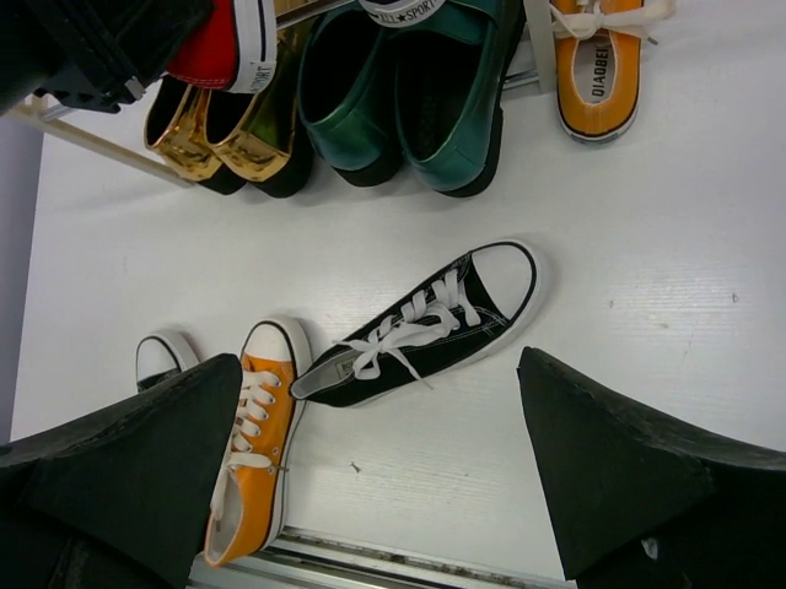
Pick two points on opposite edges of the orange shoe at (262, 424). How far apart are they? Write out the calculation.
True size ≈ 23.6 cm
Edge pixels: (240, 555), (280, 318)
Size in pixels = sqrt((280 - 240)^2 + (555 - 318)^2) = 240 px
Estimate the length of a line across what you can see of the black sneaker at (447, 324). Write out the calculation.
True size ≈ 23.3 cm
Edge pixels: (336, 405), (540, 258)
Size in pixels = sqrt((540 - 336)^2 + (405 - 258)^2) = 251 px
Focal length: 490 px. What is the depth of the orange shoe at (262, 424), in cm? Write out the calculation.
Depth = focal length * true size / size in pixels = 490 * 23.6 / 240 = 48.2 cm
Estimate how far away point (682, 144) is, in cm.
41.1
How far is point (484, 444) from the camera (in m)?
0.447
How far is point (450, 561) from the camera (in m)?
0.448
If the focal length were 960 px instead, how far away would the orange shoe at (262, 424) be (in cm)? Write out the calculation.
Depth = focal length * true size / size in pixels = 960 * 23.6 / 240 = 94.4 cm
